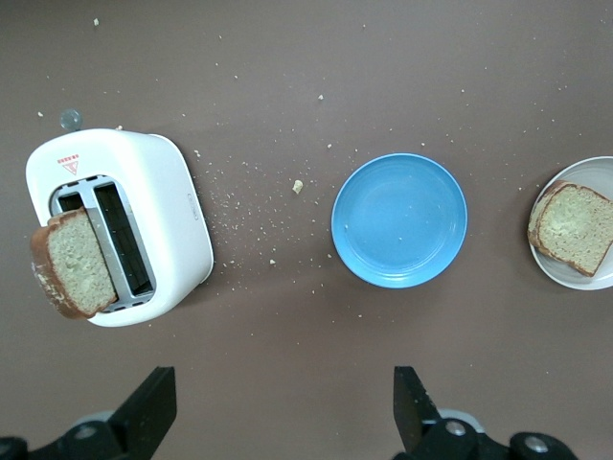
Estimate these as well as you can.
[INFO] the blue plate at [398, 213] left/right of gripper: right
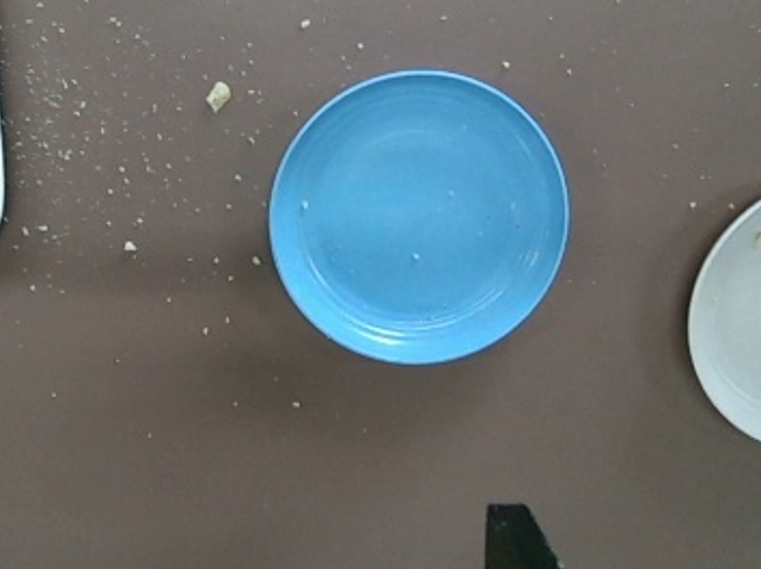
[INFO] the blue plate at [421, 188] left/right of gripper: right
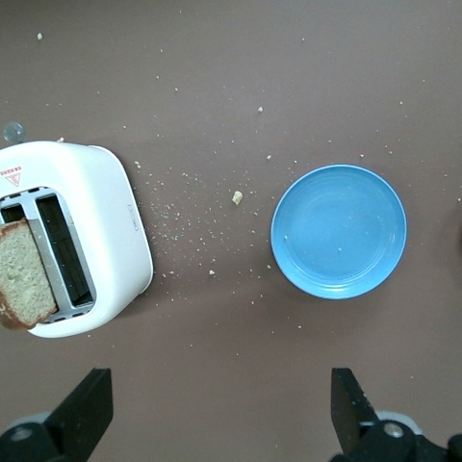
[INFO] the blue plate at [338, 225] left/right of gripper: right
